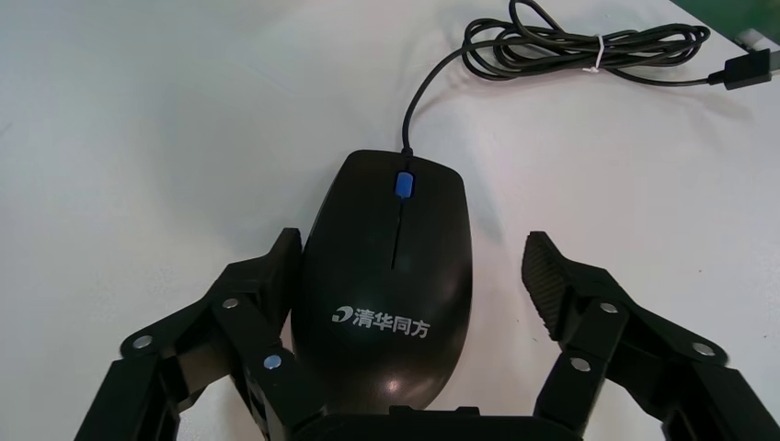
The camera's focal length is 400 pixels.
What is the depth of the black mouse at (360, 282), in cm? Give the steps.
Real size ≈ 6.1 cm
Opposite edges: (301, 273), (470, 299)
Apparent size = √((470 − 301)² + (299 − 273)²) = 171 px
Depth = focal length × real size ÷ apparent size = 400 × 6.1 ÷ 171 = 14.3 cm
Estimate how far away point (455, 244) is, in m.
0.150
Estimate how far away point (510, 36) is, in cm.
24.4
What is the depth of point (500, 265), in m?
0.185
